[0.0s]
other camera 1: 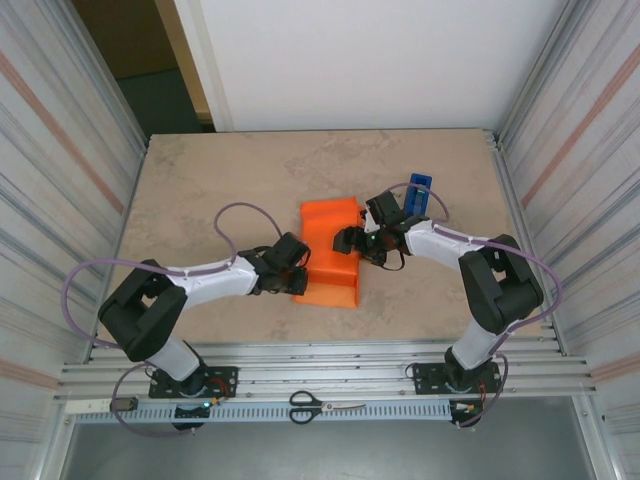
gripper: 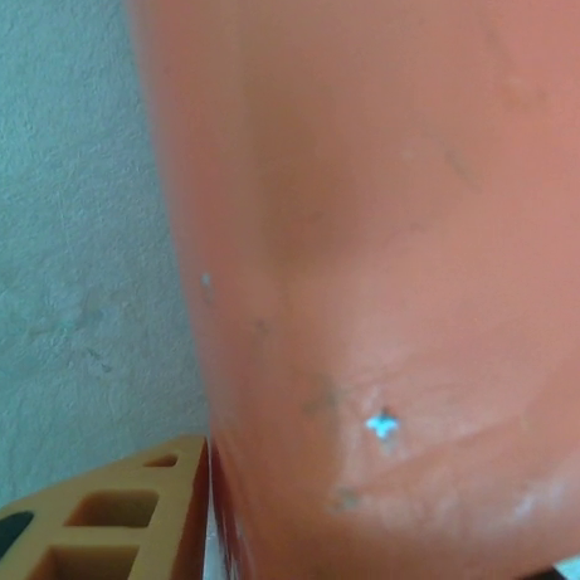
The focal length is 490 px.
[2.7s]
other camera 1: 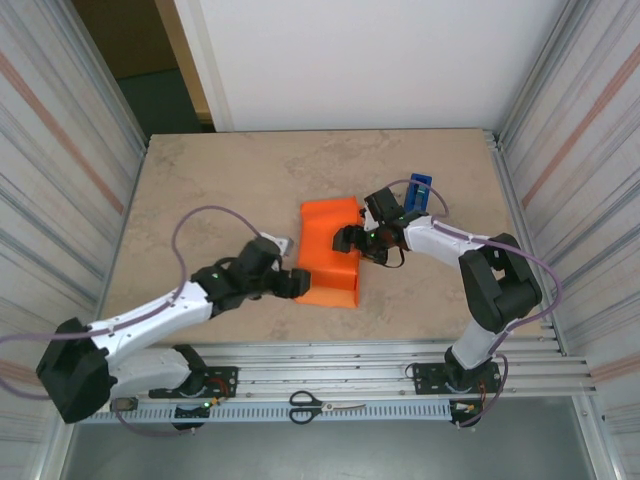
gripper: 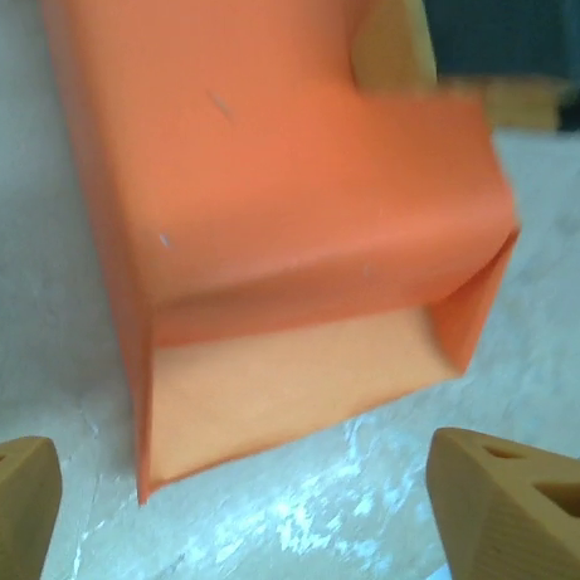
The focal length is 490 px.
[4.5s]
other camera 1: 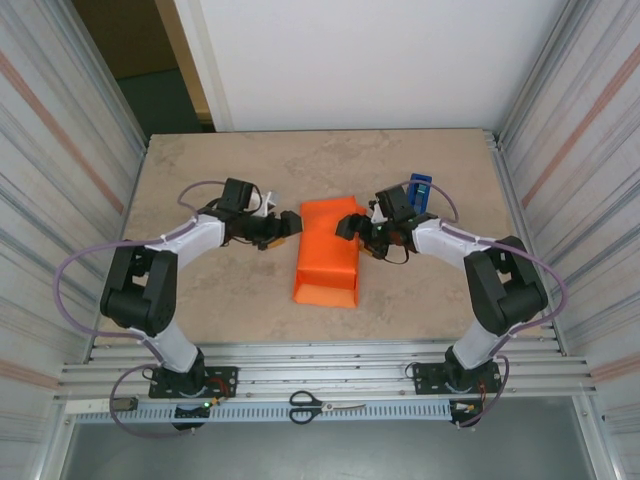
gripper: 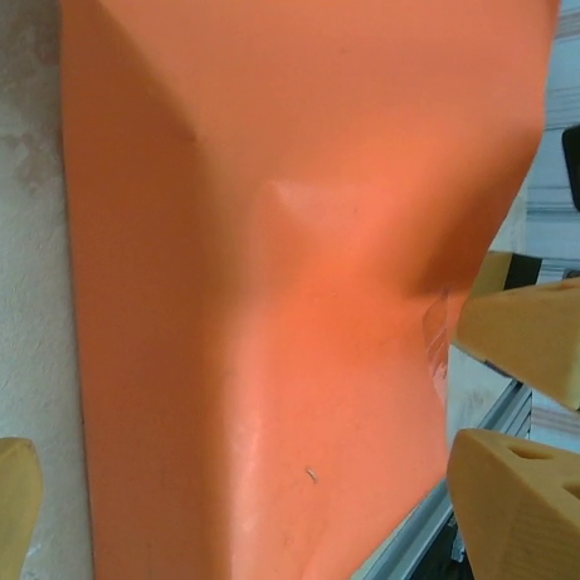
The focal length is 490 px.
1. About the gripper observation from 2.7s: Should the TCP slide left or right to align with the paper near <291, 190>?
right
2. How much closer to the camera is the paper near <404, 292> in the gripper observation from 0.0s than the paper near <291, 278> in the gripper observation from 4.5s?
2.3 in
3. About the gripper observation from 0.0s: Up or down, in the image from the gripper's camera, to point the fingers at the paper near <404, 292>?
up
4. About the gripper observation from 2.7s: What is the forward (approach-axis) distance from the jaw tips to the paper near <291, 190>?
2.9 in
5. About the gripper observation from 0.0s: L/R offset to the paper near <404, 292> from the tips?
right: 0.9 in
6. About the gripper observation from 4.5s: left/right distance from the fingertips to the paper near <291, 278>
right: 0.5 in
